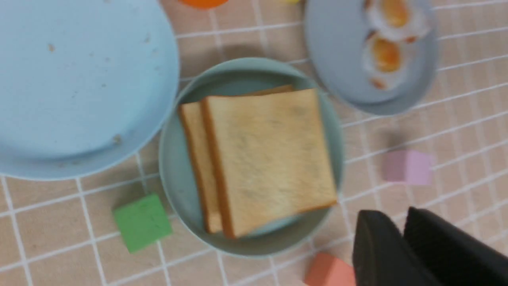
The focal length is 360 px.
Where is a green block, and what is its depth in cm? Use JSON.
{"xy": [141, 221], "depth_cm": 27.6}
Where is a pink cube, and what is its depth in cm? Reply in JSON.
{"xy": [408, 163], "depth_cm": 38.8}
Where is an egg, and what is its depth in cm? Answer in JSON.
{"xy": [397, 18], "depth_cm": 42.2}
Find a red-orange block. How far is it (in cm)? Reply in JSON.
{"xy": [330, 272], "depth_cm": 34.0}
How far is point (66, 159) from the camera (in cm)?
28.3
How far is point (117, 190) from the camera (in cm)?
30.2
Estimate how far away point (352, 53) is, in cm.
40.7
